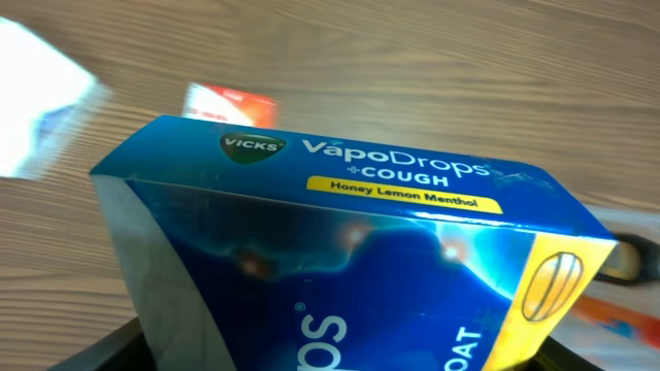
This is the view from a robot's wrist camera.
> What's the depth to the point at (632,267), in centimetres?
~30.8 centimeters
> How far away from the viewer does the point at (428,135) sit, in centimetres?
~36.2 centimeters
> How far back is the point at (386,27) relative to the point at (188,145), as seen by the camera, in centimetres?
~30.2 centimeters
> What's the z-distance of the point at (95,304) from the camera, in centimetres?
~30.0 centimeters
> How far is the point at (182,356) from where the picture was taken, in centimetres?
~6.5 centimeters
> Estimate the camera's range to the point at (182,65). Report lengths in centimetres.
~32.7 centimeters
